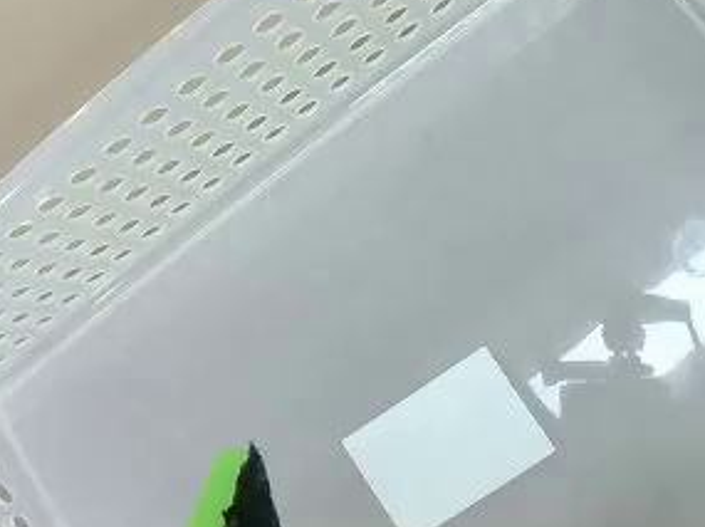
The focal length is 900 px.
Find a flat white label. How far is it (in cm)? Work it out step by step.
Position in the image: (451, 441)
Edges: (414, 394), (484, 499)
Apparent span = √((484 − 414)² + (499 − 394)²) = 126 px
True span ≈ 3.5 cm
Depth = focal length × true span / apparent span = 900 × 3.5 / 126 = 25.0 cm
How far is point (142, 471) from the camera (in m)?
0.253
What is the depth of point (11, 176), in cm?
19.6
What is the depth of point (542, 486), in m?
0.236
